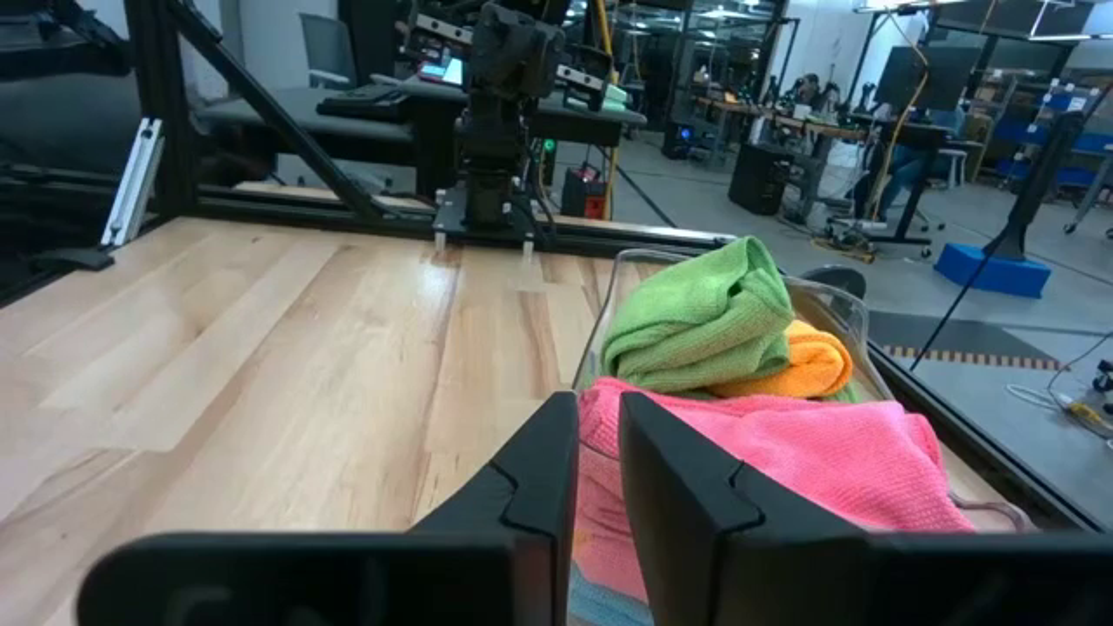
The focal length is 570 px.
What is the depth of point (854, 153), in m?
4.19
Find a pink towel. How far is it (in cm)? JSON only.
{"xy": [853, 452], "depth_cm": 21.8}
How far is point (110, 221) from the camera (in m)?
0.57
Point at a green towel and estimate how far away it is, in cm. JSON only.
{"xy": [701, 320], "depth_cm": 29.3}
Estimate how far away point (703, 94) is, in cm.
496.1
